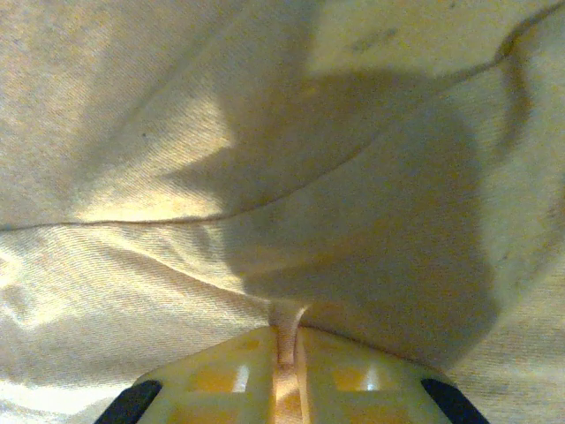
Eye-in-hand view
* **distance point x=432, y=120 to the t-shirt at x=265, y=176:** 3.6 centimeters.
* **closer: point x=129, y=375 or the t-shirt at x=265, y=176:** The t-shirt at x=265, y=176.
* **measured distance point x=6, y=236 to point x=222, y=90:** 8.8 centimeters.
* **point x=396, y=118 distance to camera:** 6.9 centimeters.
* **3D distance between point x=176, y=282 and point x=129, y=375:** 4.4 centimeters.
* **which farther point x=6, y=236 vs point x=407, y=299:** Point x=6, y=236.
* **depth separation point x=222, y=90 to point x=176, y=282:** 2.1 centimeters.
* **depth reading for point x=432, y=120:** 6.6 centimeters.
